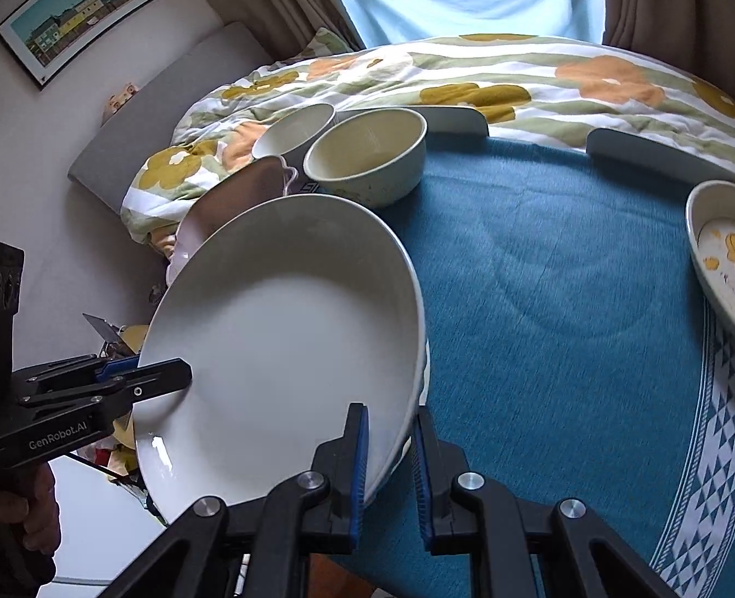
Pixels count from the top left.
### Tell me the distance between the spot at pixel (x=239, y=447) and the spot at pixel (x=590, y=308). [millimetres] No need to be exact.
211 millimetres

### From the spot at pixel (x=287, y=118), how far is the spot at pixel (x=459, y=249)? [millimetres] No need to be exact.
290 millimetres

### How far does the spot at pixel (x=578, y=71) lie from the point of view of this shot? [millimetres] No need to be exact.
568 millimetres

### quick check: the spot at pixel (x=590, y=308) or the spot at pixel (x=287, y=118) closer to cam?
The spot at pixel (x=590, y=308)

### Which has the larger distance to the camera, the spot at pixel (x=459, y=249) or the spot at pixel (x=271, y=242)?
The spot at pixel (x=459, y=249)

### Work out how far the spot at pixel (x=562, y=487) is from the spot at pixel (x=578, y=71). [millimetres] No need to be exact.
895 millimetres

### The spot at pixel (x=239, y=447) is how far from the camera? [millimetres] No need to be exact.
137 millimetres

